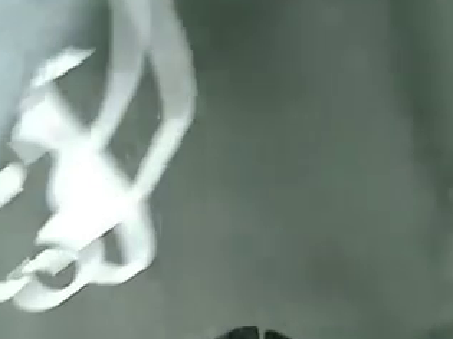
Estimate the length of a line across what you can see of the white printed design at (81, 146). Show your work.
Physical size: about 5.2 cm
Endpoints: (19, 115), (157, 184)
Apparent size = sqrt((157 - 19)^2 + (184 - 115)^2) = 154 px
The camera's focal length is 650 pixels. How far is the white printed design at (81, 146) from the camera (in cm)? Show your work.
Distance from the camera = focal length * physical size / apparent size = 650 * 5.2 / 154 = 21.9 cm
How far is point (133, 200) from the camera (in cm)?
22.0
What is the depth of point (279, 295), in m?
0.221
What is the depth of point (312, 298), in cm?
22.0
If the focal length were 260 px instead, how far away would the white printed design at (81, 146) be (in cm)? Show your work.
Distance from the camera = focal length * physical size / apparent size = 260 * 5.2 / 154 = 8.8 cm
